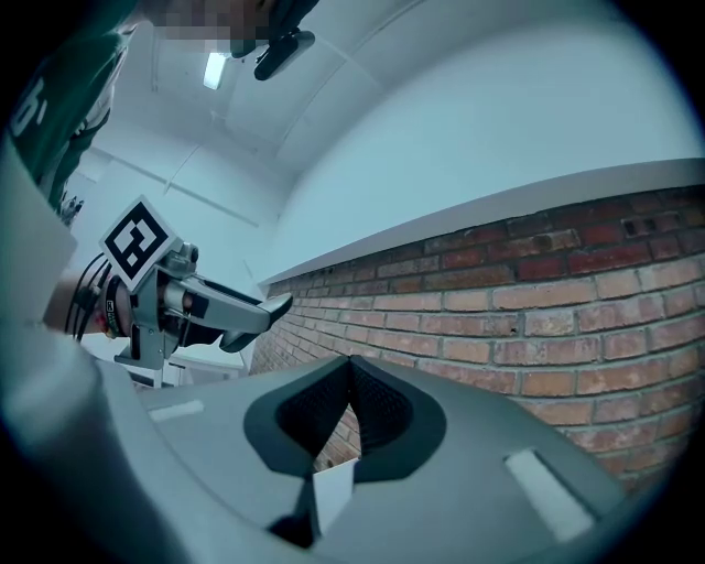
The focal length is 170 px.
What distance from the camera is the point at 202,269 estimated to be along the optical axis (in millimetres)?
1420

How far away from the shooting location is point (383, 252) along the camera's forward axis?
62.2cm

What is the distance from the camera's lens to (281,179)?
82.61 inches

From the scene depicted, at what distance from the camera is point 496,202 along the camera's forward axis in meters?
0.26

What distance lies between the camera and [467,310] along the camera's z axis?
34.8cm

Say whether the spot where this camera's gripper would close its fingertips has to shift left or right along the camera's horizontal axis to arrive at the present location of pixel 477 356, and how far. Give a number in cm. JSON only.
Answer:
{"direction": "right", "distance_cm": 28.1}

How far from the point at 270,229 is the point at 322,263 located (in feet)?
5.17

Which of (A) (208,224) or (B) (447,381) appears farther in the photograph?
(A) (208,224)

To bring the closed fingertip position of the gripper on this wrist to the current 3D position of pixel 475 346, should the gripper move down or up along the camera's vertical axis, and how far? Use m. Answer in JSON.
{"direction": "down", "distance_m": 0.098}

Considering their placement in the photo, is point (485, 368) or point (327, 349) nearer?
point (485, 368)

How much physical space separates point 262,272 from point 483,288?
1767mm

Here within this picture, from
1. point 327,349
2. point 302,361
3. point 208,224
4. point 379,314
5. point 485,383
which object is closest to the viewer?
point 485,383

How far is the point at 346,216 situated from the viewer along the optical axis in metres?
0.64

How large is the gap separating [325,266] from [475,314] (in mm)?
658

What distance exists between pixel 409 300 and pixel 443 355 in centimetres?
18.1

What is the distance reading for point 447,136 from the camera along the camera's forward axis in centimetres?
36.3

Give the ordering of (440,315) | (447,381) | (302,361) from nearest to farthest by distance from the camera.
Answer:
(447,381) < (440,315) < (302,361)

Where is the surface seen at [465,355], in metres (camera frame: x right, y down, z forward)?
(0.256, 0.174, 0.317)

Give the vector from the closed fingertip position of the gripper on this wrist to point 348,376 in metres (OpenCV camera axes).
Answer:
(0.004, 0.011, -0.006)

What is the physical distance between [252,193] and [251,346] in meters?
1.87

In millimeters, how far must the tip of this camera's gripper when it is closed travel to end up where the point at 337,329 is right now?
589

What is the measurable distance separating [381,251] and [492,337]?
18.05 inches

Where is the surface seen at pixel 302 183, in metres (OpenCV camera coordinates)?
(-0.576, -1.095, 1.716)

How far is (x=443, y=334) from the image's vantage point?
37.3 centimetres

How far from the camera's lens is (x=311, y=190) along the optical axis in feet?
4.15

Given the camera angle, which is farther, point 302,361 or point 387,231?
point 302,361

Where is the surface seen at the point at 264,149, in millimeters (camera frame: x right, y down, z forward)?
(-1278, -1891, 1899)
